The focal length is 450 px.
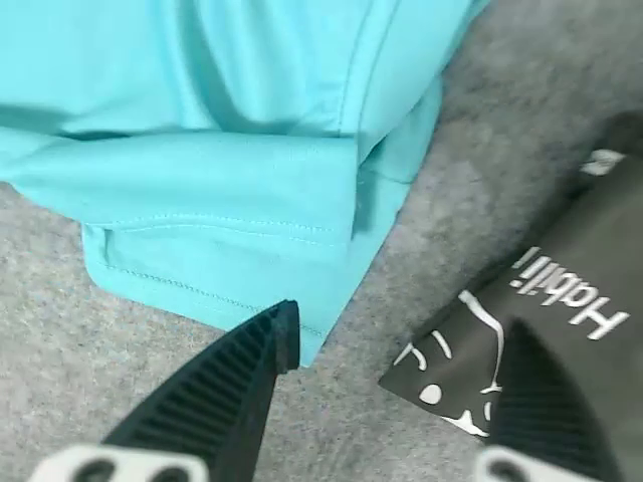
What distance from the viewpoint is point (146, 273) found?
21.5cm

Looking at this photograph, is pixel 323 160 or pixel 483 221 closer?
pixel 323 160

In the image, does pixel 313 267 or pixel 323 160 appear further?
pixel 313 267

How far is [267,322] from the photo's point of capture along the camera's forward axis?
0.12 meters

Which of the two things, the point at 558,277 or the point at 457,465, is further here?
the point at 457,465

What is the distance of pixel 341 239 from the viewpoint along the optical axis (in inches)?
7.84

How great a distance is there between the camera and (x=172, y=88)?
0.18 meters

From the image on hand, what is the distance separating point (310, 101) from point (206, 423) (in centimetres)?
13.3

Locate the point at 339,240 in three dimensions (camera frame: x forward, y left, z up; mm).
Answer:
(200, -3, 1)

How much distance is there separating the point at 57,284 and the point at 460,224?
19.1 cm

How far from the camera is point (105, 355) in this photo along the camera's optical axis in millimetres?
233

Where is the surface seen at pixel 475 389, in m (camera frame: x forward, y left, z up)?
(0.224, -0.071, -0.073)

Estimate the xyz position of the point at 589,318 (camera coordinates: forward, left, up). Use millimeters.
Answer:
(208, -118, -35)

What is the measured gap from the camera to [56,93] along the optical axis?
182mm

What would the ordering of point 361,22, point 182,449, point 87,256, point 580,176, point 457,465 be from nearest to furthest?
point 182,449
point 361,22
point 580,176
point 87,256
point 457,465

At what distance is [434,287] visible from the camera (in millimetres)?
218

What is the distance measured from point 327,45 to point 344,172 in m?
0.05

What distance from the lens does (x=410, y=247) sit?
0.686 ft

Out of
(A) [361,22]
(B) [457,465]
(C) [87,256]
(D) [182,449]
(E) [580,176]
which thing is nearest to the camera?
(D) [182,449]

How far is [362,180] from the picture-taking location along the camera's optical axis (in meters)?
0.19

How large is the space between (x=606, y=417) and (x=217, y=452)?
0.707 feet

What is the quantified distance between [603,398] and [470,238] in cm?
10.4

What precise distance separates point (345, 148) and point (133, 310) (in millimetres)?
135
